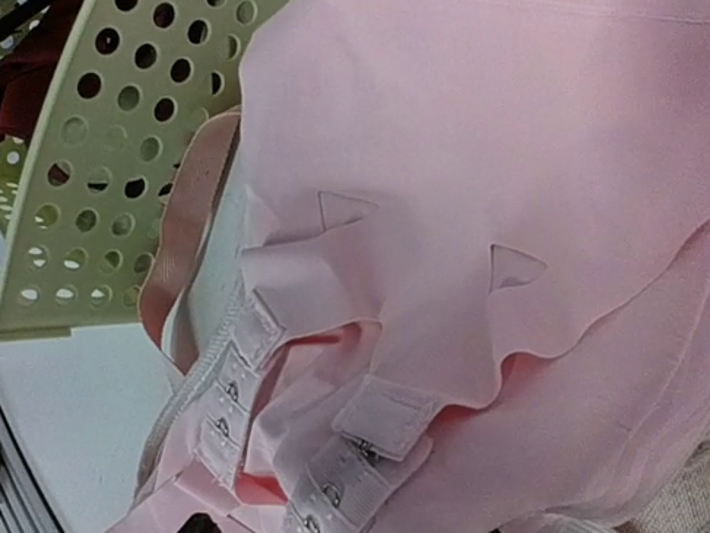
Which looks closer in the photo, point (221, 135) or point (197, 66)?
point (197, 66)

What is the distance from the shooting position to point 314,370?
118mm

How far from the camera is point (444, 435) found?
0.10 m

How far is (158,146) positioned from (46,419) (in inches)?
8.87

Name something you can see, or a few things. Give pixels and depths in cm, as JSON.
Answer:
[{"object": "soft pink bra", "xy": [490, 152], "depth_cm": 11.7}]

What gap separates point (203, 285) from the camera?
19.7 centimetres

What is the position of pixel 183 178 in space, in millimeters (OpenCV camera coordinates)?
(-65, -34, 182)

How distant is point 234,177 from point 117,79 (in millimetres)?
63

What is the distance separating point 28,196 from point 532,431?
151 mm

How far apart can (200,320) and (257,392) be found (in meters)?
0.09

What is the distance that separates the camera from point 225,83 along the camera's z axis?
176mm

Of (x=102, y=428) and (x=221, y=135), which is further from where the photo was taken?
(x=102, y=428)

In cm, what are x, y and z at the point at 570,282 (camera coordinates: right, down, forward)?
(4.8, 0.3, 10.6)

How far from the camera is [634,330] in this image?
9.7cm

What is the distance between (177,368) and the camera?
195 millimetres

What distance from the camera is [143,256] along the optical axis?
0.18m

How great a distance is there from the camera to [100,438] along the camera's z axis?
0.779 ft

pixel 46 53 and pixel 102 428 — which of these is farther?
pixel 102 428
